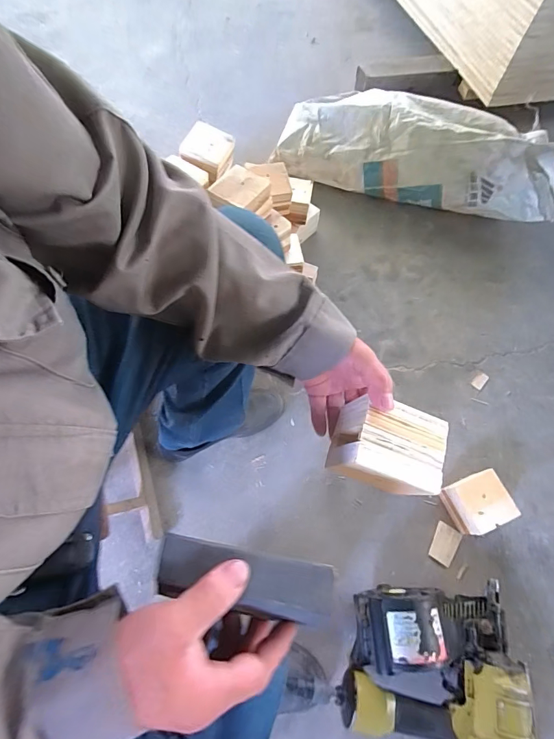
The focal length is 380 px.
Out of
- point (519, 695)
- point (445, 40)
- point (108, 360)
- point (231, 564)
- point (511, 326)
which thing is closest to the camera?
point (231, 564)

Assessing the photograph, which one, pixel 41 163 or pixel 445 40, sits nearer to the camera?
pixel 41 163

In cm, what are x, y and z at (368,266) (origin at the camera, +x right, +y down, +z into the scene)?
(25.7, -29.3, 106.5)

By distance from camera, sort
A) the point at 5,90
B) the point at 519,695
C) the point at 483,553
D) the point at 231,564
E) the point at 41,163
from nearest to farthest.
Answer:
the point at 5,90 < the point at 41,163 < the point at 231,564 < the point at 519,695 < the point at 483,553

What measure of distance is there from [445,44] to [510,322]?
1.388 metres

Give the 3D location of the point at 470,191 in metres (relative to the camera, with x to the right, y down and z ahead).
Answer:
(0.568, -0.524, 1.103)

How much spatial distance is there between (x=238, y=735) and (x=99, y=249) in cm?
56.0

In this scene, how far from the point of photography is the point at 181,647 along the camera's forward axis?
0.859 ft

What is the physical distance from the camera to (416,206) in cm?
116.1

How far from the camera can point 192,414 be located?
2.106 ft

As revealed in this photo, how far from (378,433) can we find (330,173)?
1015 millimetres

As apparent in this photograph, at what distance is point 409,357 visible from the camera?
937 millimetres

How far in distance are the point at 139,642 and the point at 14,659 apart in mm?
84

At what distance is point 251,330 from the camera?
40.5cm

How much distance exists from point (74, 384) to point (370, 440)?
0.920 feet

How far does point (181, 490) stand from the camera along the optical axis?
786 millimetres

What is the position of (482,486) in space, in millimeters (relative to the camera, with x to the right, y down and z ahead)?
(399, 225, 758)

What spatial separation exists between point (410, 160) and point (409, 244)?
0.238m

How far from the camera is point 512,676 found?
626 millimetres

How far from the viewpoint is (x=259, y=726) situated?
18.98 inches

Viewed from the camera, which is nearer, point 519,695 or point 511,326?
point 519,695

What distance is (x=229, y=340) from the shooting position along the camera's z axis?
0.412 metres
